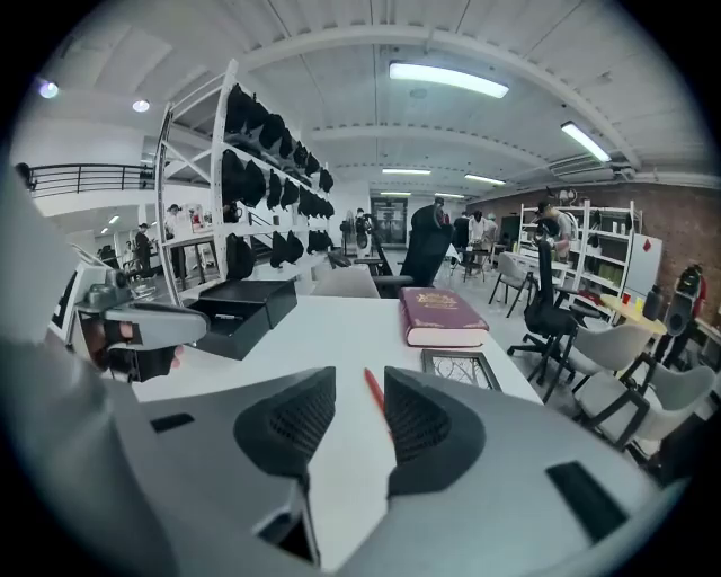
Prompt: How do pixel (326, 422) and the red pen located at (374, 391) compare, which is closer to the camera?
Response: Pixel (326, 422)

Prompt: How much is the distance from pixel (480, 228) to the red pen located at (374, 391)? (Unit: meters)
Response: ~3.9 metres

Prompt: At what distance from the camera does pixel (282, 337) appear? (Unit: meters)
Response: ~0.3 metres

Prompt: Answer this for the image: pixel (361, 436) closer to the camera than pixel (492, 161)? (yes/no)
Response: Yes

